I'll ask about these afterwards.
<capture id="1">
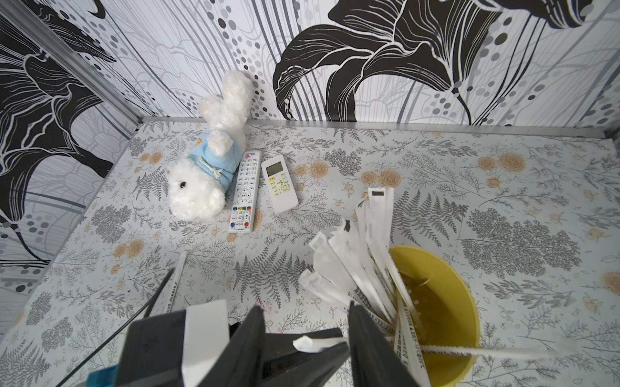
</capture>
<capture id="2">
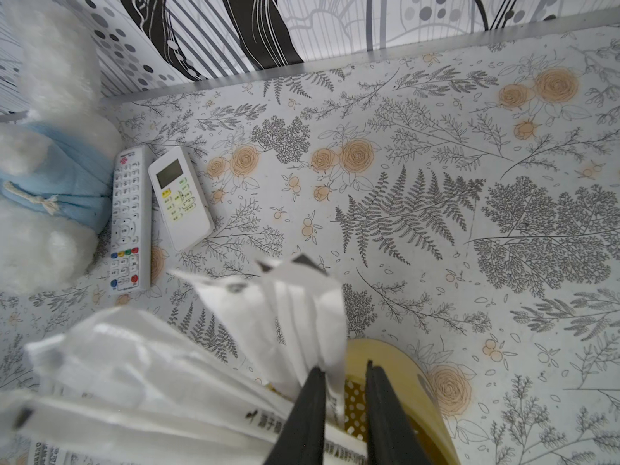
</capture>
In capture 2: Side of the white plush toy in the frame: left.
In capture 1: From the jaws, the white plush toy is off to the left as seen in the photo.
